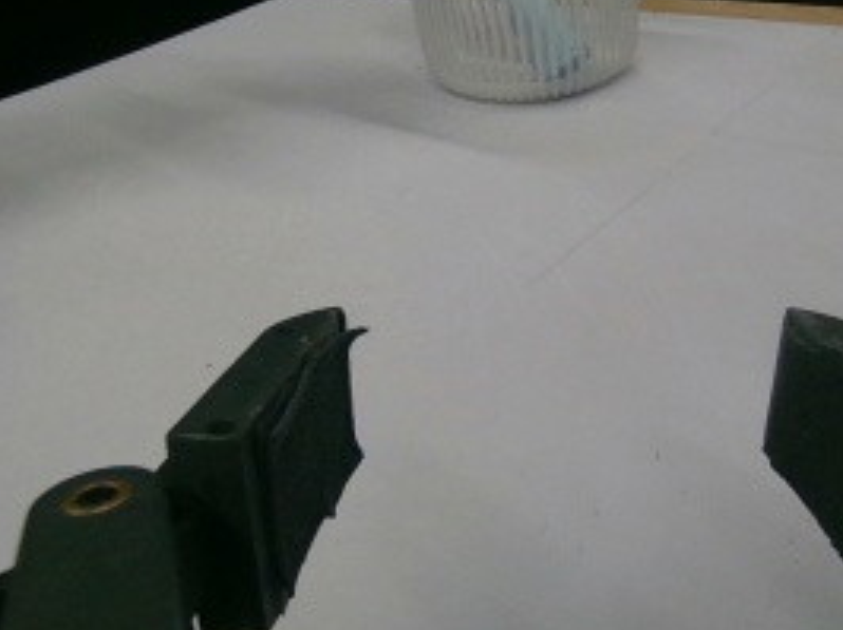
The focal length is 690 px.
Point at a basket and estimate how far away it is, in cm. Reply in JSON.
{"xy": [470, 45], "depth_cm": 35.2}
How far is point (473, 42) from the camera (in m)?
0.349
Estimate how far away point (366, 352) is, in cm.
22.3
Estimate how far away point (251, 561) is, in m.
0.072
